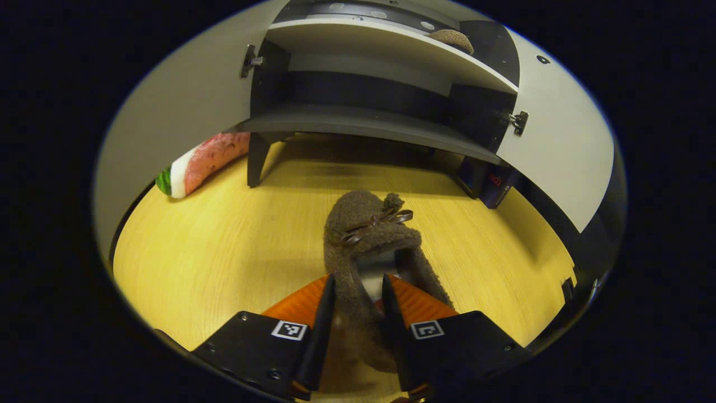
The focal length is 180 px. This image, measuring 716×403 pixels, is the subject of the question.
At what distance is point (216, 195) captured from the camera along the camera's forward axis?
0.234m

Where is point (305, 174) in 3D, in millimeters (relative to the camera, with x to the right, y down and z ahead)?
(-95, -61, 316)

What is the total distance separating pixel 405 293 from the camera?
0.358 ft

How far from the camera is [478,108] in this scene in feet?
0.994

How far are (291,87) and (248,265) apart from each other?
467 millimetres

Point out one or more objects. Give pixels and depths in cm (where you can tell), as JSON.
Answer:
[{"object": "pale yellow wood-grain floor", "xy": [223, 252], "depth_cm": 15.9}, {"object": "dark box", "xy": [495, 187], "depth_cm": 30.9}, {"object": "watermelon-slice cushion", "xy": [205, 163]}, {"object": "thin dark ribbon bow", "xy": [373, 221]}]

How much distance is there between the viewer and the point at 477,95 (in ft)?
0.953

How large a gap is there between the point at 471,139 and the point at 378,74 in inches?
12.12

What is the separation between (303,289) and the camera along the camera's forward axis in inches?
4.46

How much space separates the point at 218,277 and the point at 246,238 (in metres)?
0.068

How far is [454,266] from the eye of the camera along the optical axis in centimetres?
19.7

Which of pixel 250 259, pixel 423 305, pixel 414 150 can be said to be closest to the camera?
pixel 423 305

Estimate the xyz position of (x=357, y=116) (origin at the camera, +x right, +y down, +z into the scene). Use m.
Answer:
(0.001, -0.172, 0.277)

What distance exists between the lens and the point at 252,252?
0.172m

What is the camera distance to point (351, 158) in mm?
397

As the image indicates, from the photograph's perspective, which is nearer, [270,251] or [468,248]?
[270,251]

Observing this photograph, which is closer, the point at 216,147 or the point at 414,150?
the point at 216,147

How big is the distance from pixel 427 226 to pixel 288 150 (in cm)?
35.8
